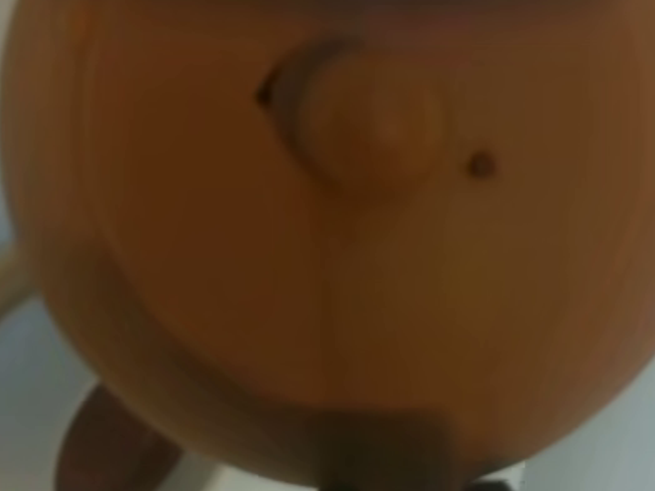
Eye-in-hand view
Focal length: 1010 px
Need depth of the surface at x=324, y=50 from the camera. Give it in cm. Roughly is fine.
approx. 12 cm
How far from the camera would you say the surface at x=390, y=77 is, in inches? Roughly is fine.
approx. 5 in
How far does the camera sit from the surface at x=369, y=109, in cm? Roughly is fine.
approx. 12 cm
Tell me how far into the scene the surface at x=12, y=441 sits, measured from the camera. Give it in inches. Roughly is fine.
approx. 8 in
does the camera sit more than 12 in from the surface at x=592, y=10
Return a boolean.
false
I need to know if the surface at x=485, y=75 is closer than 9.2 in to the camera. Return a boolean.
true
